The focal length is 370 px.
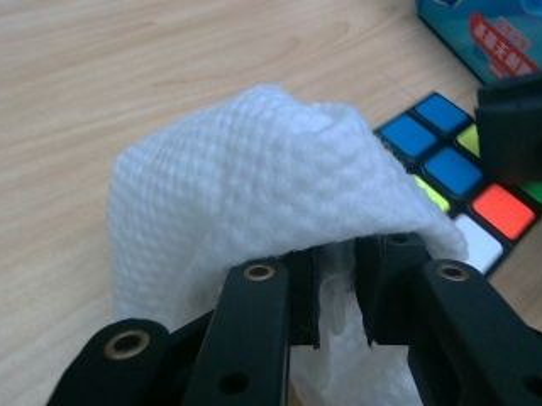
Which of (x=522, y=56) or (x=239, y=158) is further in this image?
(x=522, y=56)

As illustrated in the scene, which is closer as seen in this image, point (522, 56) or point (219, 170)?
point (219, 170)

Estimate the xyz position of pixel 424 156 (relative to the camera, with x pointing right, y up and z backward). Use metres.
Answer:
(0.049, 0.015, -0.115)

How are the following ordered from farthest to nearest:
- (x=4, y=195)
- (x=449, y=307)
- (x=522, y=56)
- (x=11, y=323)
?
1. (x=522, y=56)
2. (x=4, y=195)
3. (x=11, y=323)
4. (x=449, y=307)

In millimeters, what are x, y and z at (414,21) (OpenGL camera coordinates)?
(105, 134, -262)

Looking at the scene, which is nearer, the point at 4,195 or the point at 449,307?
the point at 449,307

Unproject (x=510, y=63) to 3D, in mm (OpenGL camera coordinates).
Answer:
(136, 79, -197)

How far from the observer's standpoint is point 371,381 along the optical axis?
82 mm

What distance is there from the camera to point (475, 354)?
1.82 inches

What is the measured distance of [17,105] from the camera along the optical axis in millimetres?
198

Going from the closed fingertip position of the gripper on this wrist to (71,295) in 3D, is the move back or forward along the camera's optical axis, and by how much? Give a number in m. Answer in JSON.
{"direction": "forward", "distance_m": 0.032}

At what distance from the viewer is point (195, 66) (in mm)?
221

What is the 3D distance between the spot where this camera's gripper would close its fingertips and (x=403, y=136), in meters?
0.040

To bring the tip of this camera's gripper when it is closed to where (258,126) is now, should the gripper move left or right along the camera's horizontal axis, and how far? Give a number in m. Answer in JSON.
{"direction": "left", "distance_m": 0.021}

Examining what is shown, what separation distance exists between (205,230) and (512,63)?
0.207 meters

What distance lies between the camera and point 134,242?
0.095m

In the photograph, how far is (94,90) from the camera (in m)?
0.207

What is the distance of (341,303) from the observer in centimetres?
8.3

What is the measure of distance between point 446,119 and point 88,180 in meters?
0.153

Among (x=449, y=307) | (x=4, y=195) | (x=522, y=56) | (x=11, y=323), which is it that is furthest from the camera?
(x=522, y=56)

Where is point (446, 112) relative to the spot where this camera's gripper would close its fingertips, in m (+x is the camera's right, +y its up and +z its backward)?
(0.043, 0.040, -0.013)

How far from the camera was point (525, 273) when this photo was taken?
153 mm

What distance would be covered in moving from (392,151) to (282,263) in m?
0.063

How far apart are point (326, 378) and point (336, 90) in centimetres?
17.1

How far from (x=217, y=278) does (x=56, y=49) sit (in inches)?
8.35

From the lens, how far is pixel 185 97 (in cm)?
20.6

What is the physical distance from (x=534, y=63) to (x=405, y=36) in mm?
91
